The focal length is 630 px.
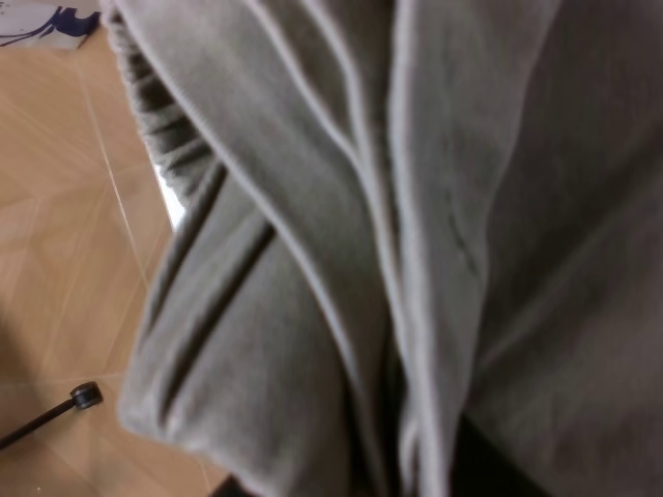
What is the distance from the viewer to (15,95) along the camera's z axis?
1.09 m

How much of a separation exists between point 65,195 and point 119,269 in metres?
0.16

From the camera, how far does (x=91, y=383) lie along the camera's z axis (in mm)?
1164

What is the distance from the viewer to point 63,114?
3.471ft

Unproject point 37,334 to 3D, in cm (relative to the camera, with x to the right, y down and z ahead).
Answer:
(-55.2, 16.7, 119.8)

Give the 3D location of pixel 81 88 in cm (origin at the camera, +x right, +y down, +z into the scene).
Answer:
(-40.5, -25.6, 103.2)

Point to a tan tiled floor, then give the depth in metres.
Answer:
[63, 260], 1.130 metres

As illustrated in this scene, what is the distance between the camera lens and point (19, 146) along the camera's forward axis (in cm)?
110.9

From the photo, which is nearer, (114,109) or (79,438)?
(114,109)

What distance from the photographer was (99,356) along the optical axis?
3.786 ft

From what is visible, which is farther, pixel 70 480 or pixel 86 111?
pixel 70 480

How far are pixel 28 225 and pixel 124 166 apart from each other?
9.98 inches

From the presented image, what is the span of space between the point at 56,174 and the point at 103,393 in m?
0.40

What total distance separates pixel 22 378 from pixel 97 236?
14.83 inches

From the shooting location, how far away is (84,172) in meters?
1.07

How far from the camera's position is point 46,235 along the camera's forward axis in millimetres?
1133

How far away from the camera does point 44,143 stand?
1.09 m
